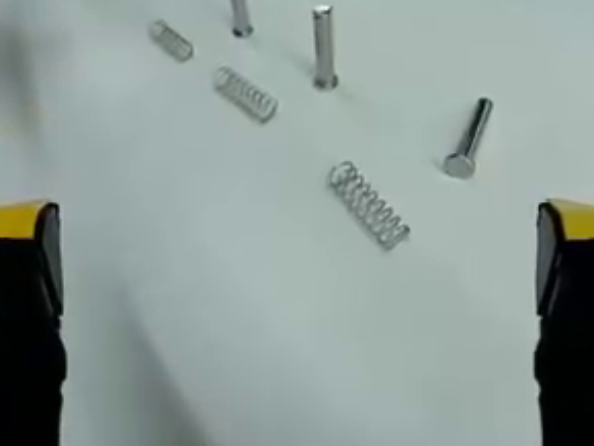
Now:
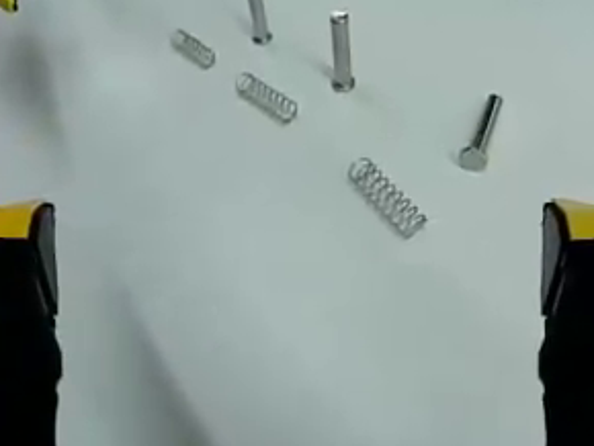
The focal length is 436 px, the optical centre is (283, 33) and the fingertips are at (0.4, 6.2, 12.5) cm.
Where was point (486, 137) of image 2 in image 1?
[474, 142]
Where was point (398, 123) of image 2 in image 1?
[381, 124]
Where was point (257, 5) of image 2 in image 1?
out of view
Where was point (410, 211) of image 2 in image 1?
[392, 221]
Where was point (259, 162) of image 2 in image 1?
[234, 162]
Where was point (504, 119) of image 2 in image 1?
[493, 124]
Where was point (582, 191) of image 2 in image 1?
[575, 192]
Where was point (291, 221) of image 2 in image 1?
[267, 227]
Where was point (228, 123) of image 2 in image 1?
[206, 120]
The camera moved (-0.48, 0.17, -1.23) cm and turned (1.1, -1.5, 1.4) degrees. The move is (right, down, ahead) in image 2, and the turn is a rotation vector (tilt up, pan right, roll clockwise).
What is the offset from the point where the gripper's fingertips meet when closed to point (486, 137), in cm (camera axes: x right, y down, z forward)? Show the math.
Match in image 1: (474, 142)
Lens distortion: too large to triangulate
Depth by eye ≈ 24.9 cm
Right of the camera ≈ 12.9 cm
Down from the camera ≈ 6.6 cm
Offset = (right, down, depth) - fingertips = (12.9, 6.6, 24.9) - (0.4, 6.2, 12.5) = (12.5, 0.4, 12.4) cm
Between the fingers? no
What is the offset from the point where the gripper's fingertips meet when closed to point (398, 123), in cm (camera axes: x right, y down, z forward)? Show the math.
Match in image 1: (381, 124)
Lens distortion: small
Corrected for the turn = (381, 124) rotated by (-1.1, 1.5, -1.4) degrees = (396, 131)
Parallax in y = 131 - 123 = 8 px, too small to triangulate
Depth by eye ≈ 28.2 cm
Right of the camera ≈ 7.8 cm
Down from the camera ≈ 6.1 cm
Offset = (right, down, depth) - fingertips = (7.8, 6.1, 28.2) - (0.4, 6.2, 12.5) = (7.4, -0.1, 15.7) cm
Between the fingers? no
